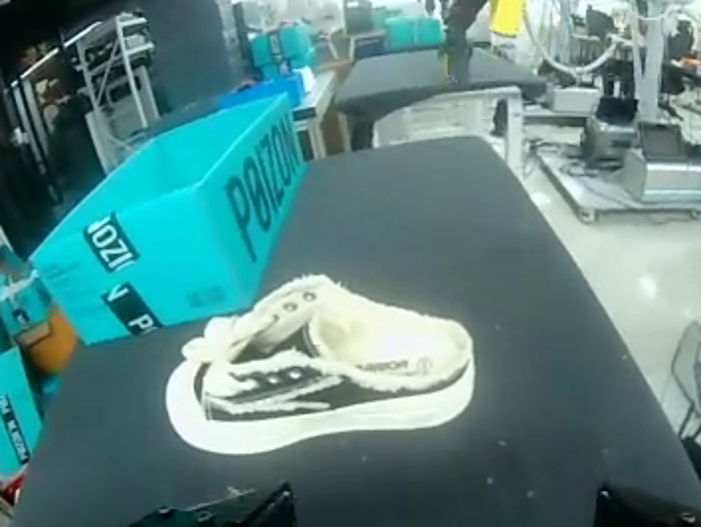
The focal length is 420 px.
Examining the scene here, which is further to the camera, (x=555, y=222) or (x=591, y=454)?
(x=555, y=222)

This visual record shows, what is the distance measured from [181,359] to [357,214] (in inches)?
11.89

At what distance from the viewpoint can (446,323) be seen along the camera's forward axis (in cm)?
30.7

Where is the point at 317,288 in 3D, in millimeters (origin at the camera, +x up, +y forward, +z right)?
(-18, 308, -24)

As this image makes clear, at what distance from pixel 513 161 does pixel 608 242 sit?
0.59 metres

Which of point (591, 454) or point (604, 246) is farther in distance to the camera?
point (604, 246)

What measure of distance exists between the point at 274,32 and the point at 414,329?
1851mm

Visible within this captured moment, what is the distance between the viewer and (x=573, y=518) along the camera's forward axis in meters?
0.20

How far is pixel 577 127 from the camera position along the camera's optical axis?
2.69 meters

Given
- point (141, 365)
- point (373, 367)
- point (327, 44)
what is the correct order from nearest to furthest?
point (373, 367), point (141, 365), point (327, 44)

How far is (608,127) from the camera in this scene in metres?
1.90

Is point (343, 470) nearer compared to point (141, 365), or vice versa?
point (343, 470)

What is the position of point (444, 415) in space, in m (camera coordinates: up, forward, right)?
(-0.111, 0.289, 0.068)

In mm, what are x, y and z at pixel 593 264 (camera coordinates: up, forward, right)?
(26, 1453, 940)

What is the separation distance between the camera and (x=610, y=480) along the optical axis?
215mm

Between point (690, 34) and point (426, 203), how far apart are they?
3560 millimetres

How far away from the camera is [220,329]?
32.3cm

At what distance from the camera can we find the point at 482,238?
1.567 ft

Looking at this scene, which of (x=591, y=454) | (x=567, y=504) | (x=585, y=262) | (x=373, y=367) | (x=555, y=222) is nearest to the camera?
(x=567, y=504)

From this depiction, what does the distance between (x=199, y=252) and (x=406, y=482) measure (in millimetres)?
302

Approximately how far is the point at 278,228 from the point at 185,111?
1.17 m

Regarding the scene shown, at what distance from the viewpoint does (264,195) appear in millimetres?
553

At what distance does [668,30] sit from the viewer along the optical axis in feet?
4.42
